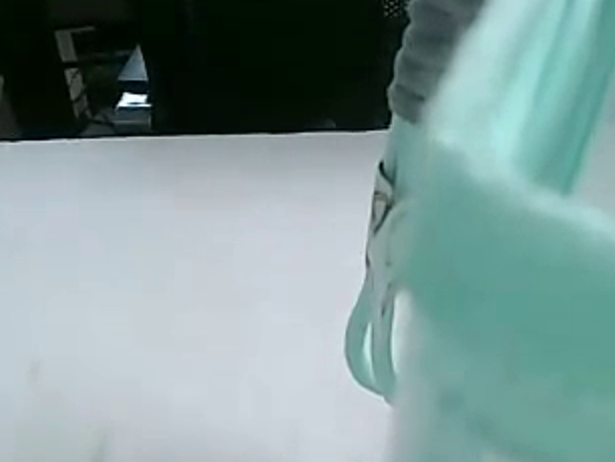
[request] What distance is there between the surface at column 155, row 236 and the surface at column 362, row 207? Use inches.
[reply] 3.6 in
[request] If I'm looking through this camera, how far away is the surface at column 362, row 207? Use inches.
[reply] 16.4 in
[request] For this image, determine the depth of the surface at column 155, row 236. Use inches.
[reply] 15.9 in
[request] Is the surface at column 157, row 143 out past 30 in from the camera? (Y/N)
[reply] N
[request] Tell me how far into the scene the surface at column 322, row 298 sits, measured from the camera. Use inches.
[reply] 14.5 in
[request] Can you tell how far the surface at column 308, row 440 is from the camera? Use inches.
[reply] 12.1 in
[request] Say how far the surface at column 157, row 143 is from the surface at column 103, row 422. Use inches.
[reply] 7.1 in
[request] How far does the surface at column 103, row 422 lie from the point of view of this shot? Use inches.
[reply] 12.5 in
